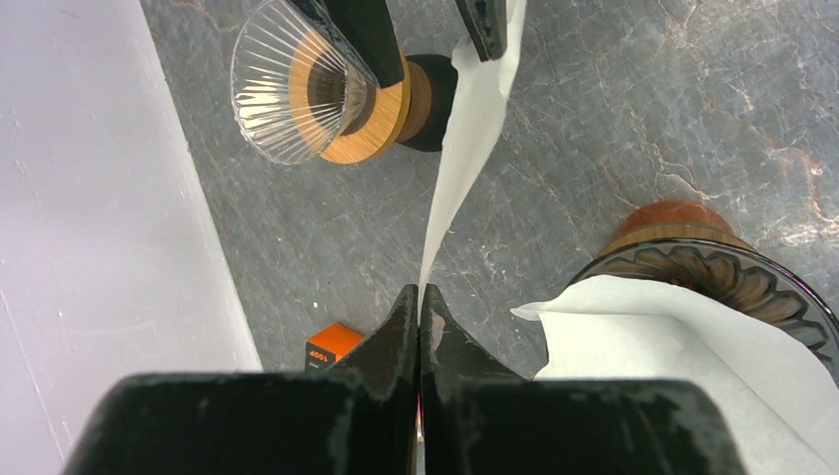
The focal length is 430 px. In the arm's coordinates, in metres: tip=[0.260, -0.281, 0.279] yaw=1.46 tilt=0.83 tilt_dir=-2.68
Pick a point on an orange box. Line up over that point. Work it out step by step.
Orange box: pixel (333, 341)
Spot straight below the gripper: (580, 203)
Offset right in the image ≈ -0.257 m
Offset up in the image ≈ -0.172 m
Image right, in the arm's axes = (cos(yaw), sin(yaw)) = (cos(1.46), sin(1.46)) = (0.111, 0.994)
Image up, in the arm's axes = (-sin(yaw), cos(yaw)) = (-0.994, 0.111)
Move = offset right × image right + offset up × image up = -0.257 × (0.111, 0.994) + (-0.172) × (-0.994, 0.111) = (0.142, -0.275) m
New position = tip + move = (0.260, -0.281) + (0.142, -0.275) = (0.402, -0.556) m
Length of the move = √(0.142² + (-0.275)²) = 0.309 m
Lined up before the move (within 0.02 m)? 0.309 ≥ 0.02, so no
